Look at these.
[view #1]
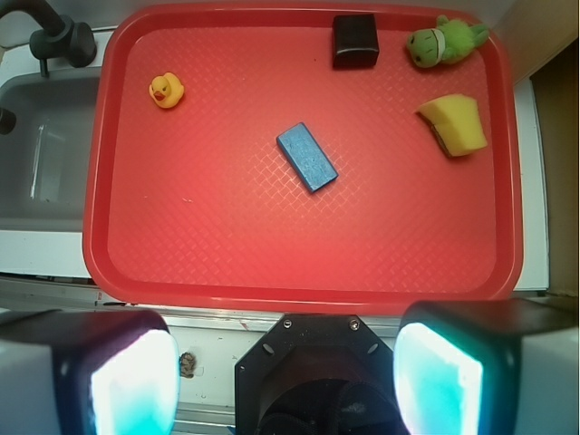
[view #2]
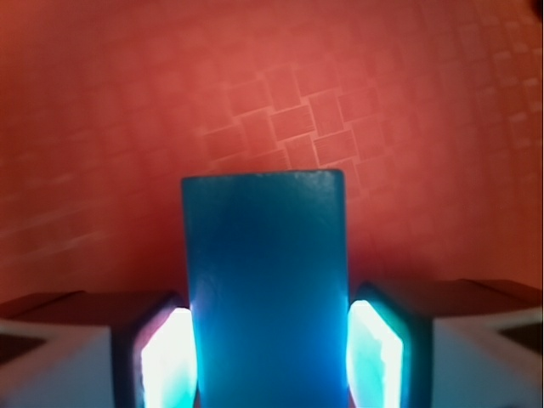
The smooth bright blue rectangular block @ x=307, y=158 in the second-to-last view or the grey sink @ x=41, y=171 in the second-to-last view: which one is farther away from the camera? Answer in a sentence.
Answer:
The more distant is the grey sink.
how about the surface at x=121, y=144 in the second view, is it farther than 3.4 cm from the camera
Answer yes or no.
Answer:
yes
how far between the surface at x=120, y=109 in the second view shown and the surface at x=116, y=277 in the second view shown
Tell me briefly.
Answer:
Straight line: 5.2 cm.
